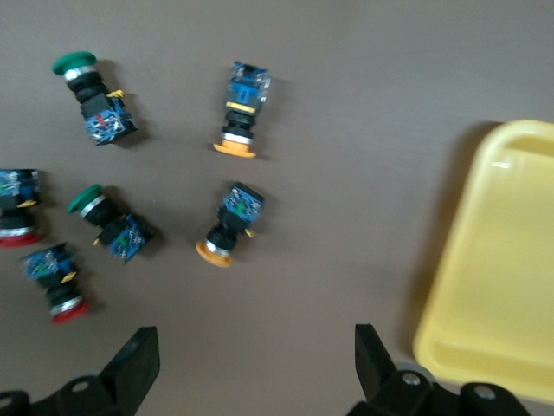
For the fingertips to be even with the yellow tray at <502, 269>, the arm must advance 6.9 inches.
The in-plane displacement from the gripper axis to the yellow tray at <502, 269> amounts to 9.6 inches to the right and 0.9 inches down.
